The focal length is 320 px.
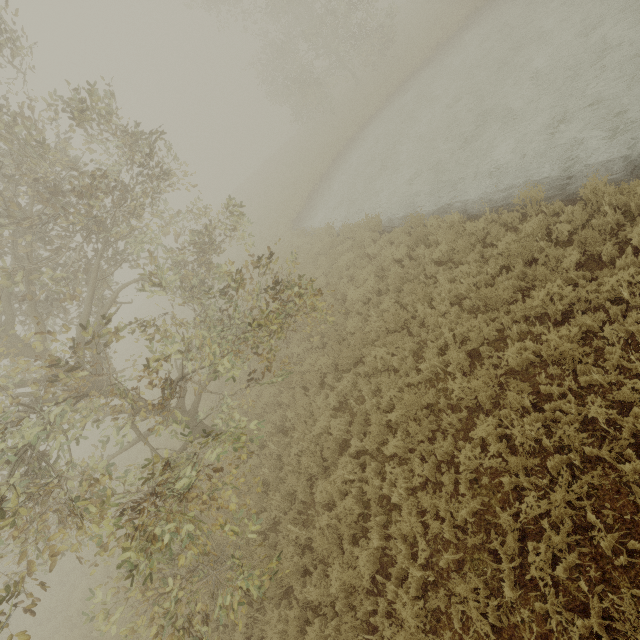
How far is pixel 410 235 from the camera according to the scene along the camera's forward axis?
11312 mm

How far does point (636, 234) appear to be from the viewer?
588cm

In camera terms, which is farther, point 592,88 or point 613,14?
point 613,14

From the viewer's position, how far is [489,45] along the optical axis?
53.1 feet

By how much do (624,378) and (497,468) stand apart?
2483mm

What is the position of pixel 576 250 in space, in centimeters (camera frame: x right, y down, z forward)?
(531, -144, 662)

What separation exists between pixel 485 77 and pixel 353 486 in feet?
59.0

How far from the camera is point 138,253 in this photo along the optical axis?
7027 mm

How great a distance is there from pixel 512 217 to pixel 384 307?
4.07m

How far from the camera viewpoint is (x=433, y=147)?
14328 mm

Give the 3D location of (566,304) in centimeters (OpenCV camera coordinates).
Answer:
(467, -29, 606)

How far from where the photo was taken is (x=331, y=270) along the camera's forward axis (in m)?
12.7

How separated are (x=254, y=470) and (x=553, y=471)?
7.29 metres

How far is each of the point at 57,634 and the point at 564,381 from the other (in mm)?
18340

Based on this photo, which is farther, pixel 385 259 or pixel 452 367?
pixel 385 259

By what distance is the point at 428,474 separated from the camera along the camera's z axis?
615 cm

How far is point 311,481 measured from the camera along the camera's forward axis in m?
8.20

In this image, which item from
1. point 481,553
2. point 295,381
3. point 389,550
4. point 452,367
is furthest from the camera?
point 295,381

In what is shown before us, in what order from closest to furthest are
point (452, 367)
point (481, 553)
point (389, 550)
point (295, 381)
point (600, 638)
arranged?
point (600, 638) < point (481, 553) < point (389, 550) < point (452, 367) < point (295, 381)

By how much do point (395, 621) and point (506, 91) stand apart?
17111mm

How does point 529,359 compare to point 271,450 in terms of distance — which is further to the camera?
point 271,450

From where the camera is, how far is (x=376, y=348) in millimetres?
8242

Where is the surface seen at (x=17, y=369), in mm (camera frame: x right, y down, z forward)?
(-4062, 665, 4297)
